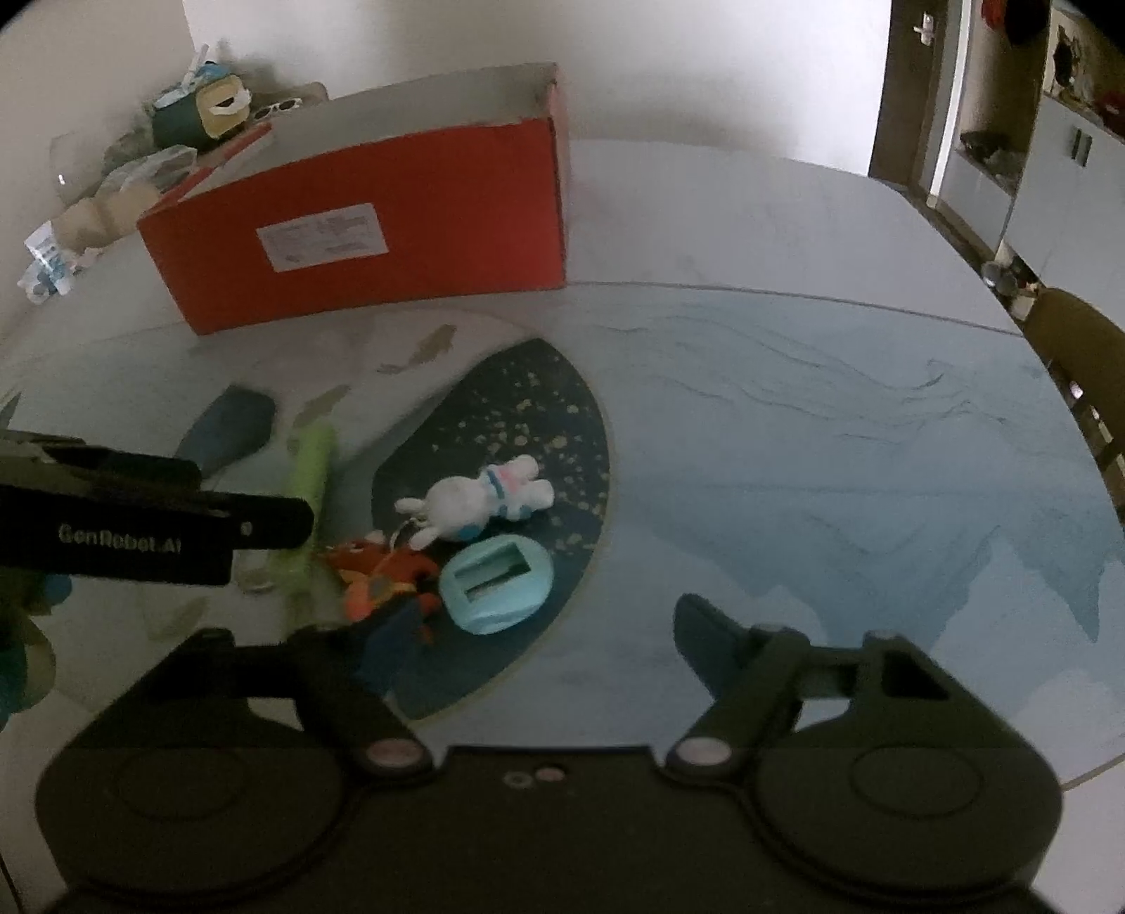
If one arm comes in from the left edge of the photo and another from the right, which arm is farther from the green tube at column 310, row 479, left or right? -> Right
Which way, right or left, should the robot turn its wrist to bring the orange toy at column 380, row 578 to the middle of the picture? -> Left
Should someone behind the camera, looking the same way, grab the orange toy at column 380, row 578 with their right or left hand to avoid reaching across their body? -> Left
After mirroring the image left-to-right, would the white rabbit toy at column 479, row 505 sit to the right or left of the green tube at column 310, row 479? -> Left
